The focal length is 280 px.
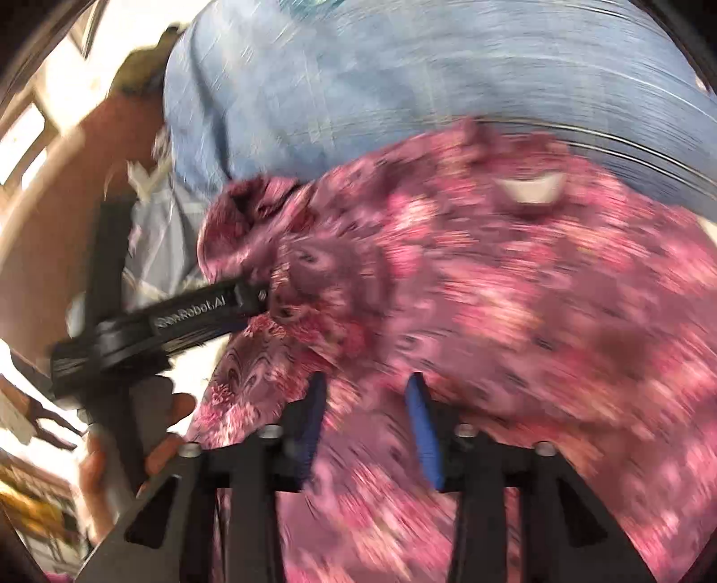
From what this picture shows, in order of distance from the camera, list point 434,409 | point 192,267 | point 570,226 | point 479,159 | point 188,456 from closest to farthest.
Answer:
point 188,456, point 434,409, point 570,226, point 479,159, point 192,267

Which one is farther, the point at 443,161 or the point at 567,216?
the point at 443,161

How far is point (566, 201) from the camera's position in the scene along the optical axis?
17.1cm

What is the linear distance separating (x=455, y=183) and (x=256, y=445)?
0.754ft

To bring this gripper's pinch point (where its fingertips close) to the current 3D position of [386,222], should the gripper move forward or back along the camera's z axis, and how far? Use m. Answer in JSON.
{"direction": "forward", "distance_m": 0.108}

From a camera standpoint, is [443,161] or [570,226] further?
[443,161]

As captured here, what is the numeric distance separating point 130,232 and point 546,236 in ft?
2.153

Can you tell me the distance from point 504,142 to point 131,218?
678mm

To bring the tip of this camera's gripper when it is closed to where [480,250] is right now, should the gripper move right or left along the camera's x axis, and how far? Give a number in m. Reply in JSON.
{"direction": "right", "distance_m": 0.083}

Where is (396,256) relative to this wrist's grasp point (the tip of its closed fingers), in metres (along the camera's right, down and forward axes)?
(0.026, -0.074, 0.087)

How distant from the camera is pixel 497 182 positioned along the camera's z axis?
0.193m

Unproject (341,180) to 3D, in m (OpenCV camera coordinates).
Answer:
(-0.020, -0.118, 0.245)

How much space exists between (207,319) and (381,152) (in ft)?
0.677

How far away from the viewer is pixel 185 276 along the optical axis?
395 mm

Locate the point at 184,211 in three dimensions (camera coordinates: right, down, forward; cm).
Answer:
(-33.4, -17.4, 42.0)

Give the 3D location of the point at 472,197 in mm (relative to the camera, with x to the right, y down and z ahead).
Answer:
(92, -89, 205)

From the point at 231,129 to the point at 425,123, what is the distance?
11.80 inches

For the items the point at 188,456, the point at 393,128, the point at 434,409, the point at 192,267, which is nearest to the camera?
the point at 188,456

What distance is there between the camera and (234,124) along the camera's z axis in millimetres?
324

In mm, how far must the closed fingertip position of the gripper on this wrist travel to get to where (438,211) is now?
157

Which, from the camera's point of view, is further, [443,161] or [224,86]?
[224,86]

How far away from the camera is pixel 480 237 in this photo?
0.188 meters

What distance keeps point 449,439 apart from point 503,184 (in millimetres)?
203

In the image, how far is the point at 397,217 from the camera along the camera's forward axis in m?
0.233

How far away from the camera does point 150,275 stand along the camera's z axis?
37.8cm

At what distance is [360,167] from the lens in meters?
0.235

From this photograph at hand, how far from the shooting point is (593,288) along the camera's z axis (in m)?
0.124
